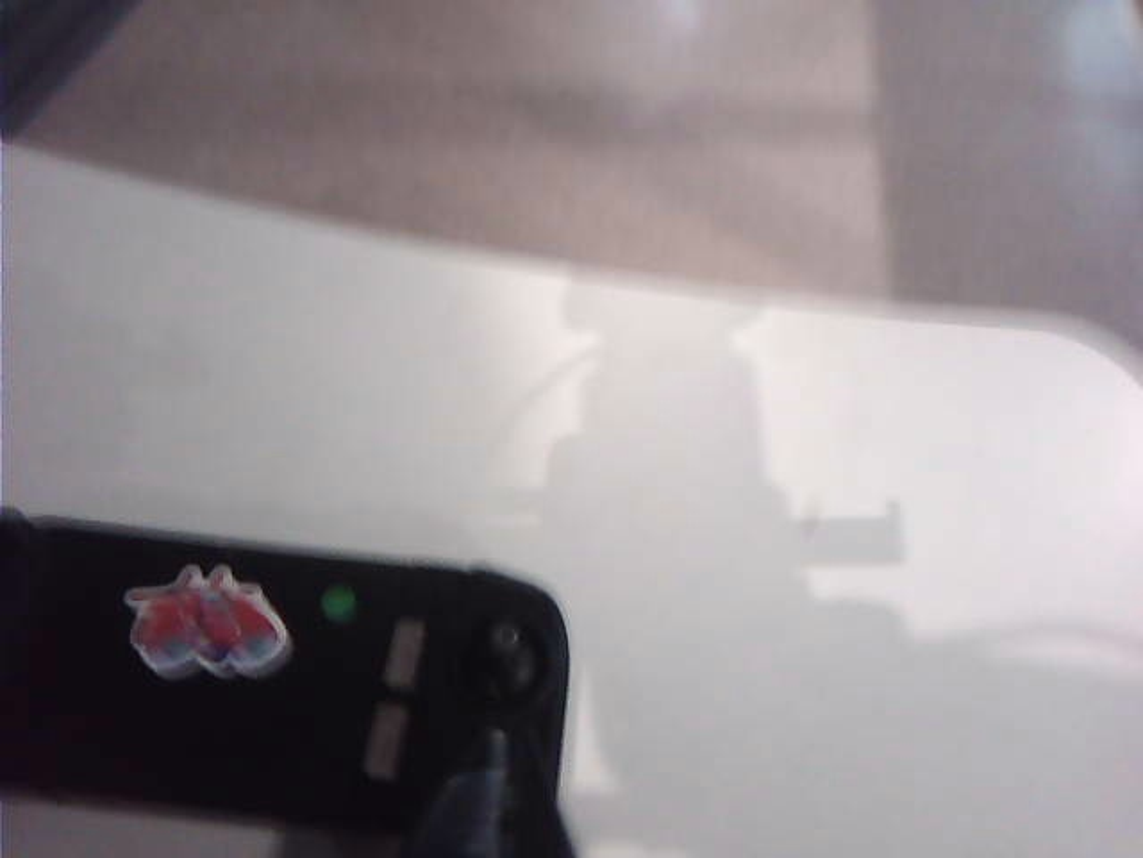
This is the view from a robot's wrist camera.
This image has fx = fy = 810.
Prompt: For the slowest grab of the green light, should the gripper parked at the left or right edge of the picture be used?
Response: right

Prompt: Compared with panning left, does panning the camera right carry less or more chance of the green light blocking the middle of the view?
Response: less

